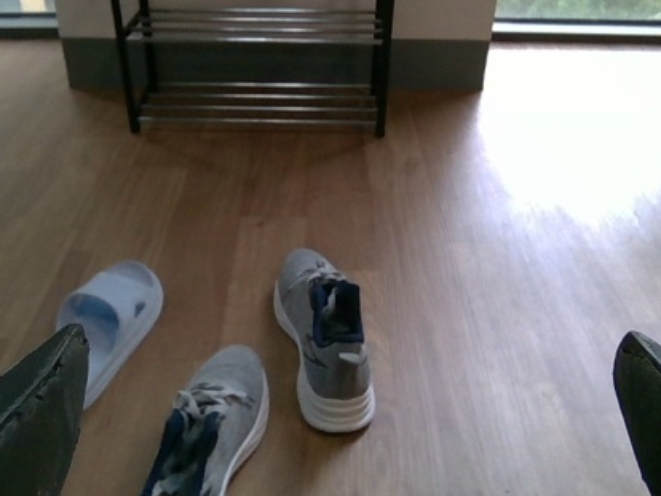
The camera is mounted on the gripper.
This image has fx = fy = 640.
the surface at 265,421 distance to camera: 70.7 cm
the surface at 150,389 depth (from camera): 73.2 cm
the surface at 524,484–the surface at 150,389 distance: 41.4 cm
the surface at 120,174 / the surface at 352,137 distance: 45.4 cm
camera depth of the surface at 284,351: 79.0 cm
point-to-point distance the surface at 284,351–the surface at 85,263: 33.9 cm
